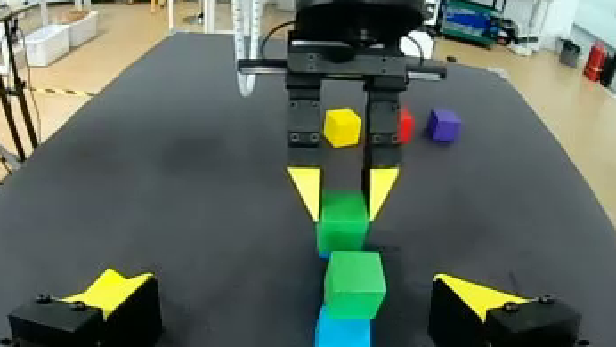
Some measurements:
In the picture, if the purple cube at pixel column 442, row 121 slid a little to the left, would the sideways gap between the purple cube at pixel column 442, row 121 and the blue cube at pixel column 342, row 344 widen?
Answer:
no
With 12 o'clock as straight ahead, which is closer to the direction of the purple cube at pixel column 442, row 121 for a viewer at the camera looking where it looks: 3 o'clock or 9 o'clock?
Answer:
3 o'clock
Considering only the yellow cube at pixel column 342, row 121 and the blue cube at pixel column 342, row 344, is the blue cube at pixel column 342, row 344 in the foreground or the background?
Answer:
the foreground
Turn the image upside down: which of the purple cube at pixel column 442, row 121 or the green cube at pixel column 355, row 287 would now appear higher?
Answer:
the green cube
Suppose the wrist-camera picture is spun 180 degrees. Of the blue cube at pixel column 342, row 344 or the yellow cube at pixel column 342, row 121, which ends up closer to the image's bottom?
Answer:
the yellow cube
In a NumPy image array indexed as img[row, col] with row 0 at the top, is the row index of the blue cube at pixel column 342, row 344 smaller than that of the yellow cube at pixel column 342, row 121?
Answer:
no
